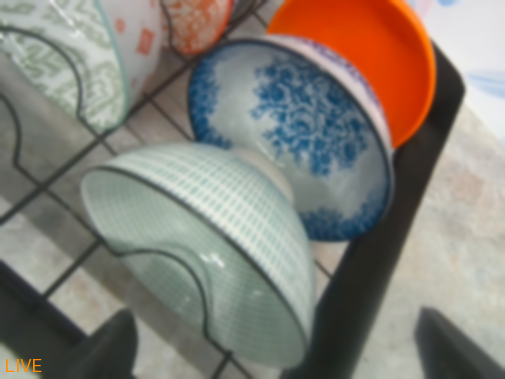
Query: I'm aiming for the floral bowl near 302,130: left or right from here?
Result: Confirmed: right.
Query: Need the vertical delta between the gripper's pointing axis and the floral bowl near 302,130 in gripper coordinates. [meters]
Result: 0.012 m up relative to the gripper axis.
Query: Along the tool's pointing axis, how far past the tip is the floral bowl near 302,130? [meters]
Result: 0.126 m in the pointing direction.
